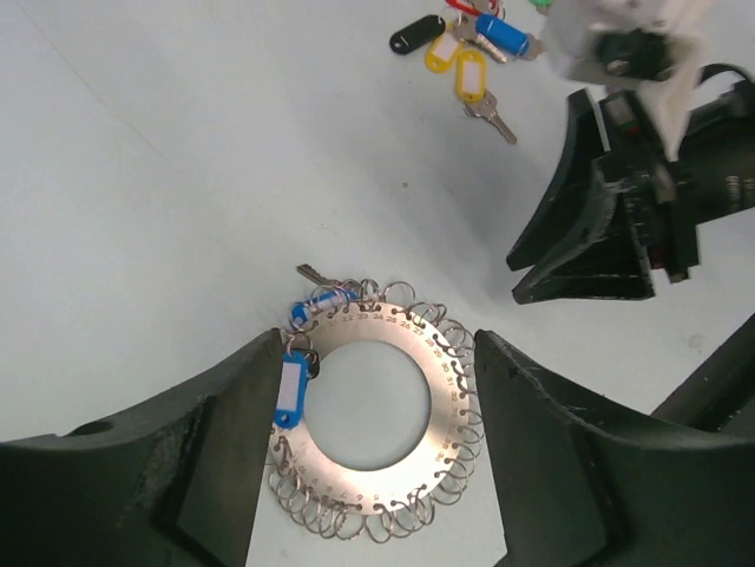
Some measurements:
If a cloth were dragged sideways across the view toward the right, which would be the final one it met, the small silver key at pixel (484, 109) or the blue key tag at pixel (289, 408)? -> the small silver key
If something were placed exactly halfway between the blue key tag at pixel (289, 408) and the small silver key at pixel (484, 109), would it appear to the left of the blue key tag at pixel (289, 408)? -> no
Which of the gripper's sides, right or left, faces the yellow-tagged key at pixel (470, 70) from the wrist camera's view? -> right
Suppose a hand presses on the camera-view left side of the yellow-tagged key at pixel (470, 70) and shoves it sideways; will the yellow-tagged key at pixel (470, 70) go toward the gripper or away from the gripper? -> away from the gripper
